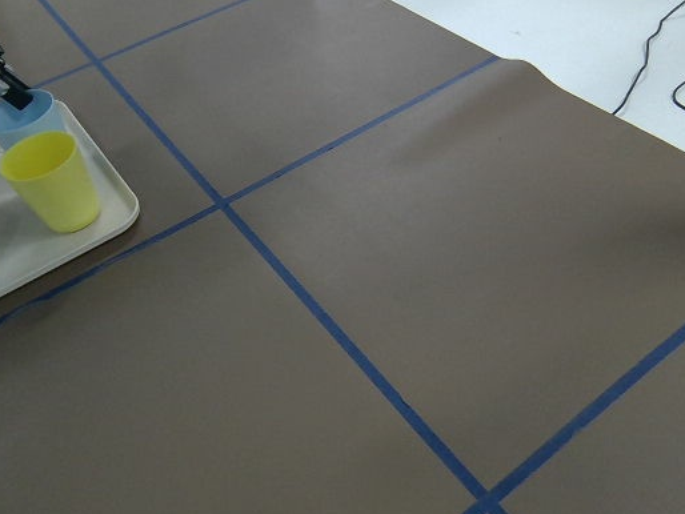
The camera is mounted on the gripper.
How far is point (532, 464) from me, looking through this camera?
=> Roughly 16.9 in
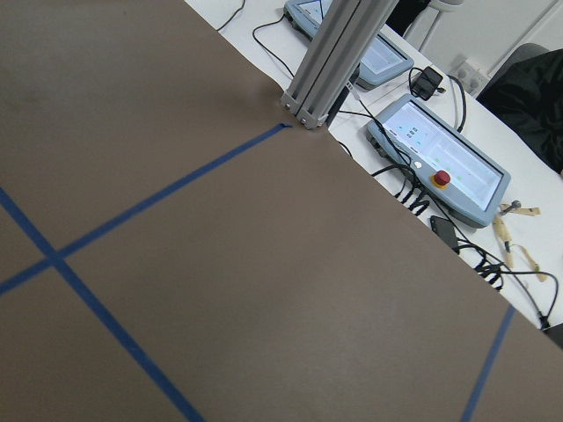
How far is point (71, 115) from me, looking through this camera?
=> Roughly 18.0 in
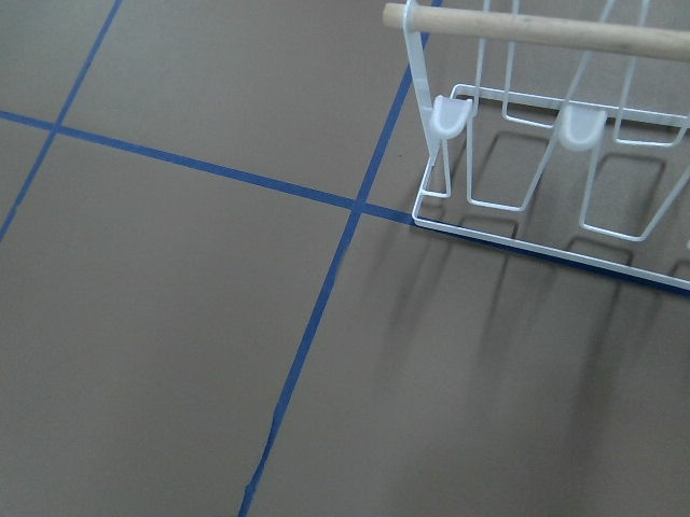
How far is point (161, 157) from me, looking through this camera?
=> Roughly 20.8 in
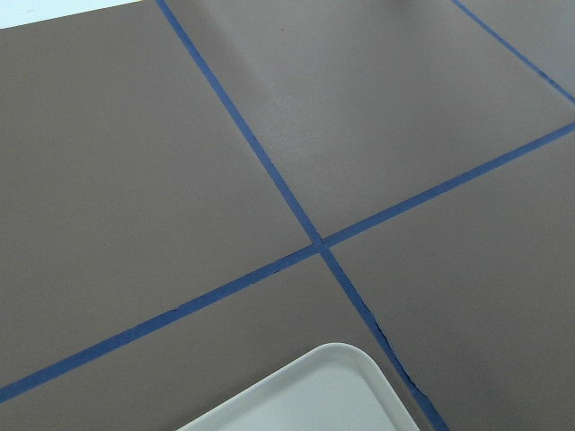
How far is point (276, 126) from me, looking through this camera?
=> Roughly 17.3 in
